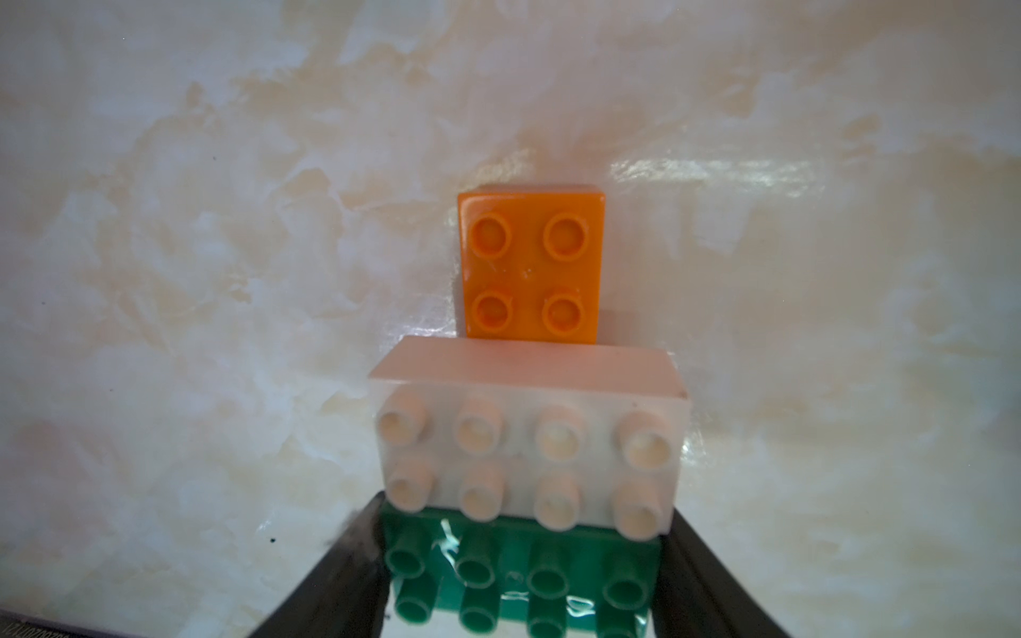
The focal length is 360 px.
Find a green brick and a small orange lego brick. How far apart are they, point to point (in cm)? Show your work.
Green brick: pixel (501, 570), depth ≈ 7.7 cm
Small orange lego brick: pixel (529, 233), depth ≈ 7.4 cm
Offset across the image ≈ 6.7 cm
Depth offset = 7.7 − 7.4 = 0.3 cm
Total distance = √(offset across the image² + depth offset²) = √(6.7² + 0.3²) = 6.7 cm
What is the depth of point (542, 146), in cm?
9.0
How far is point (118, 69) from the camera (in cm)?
9.8
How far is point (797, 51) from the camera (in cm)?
7.7
